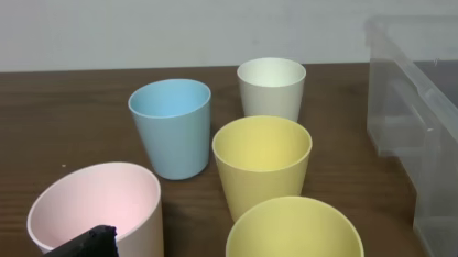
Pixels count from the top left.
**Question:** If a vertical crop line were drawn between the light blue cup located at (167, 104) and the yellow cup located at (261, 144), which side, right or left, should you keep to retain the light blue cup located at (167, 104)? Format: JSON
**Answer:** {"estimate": "left"}

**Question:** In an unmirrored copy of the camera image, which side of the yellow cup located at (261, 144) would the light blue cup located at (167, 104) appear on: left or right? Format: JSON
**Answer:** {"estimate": "left"}

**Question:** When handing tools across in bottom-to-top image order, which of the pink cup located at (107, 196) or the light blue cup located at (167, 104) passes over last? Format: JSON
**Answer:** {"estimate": "the light blue cup"}

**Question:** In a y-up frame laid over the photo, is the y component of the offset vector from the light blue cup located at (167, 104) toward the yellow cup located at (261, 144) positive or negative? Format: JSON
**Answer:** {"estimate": "negative"}

